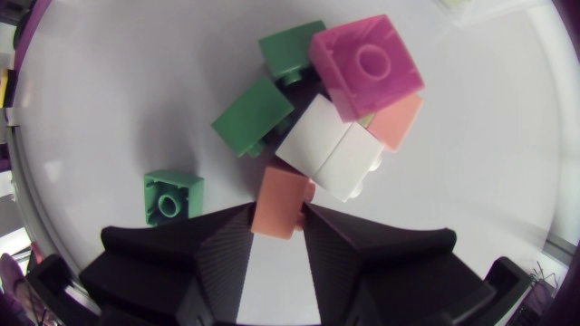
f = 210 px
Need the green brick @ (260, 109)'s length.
0.031 m

